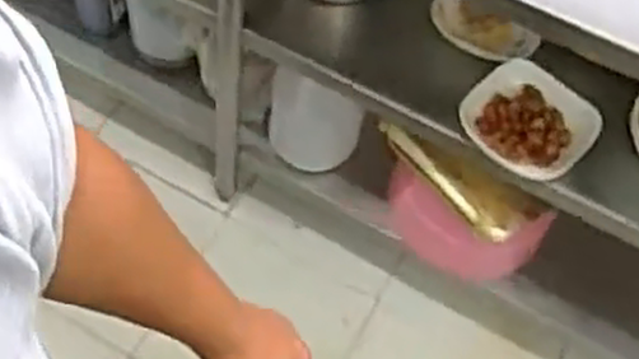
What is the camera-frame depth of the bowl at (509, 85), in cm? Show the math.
Edge pixels: (475, 84), (580, 159)
Real size across the line of sight: about 16.9 cm
Size in the image = sqrt((580 - 475)^2 + (159 - 84)^2) = 129 px
Focal length: about 960 px
Depth = focal length * real size / size in the image = 960 * 16.9 / 129 = 125.8 cm
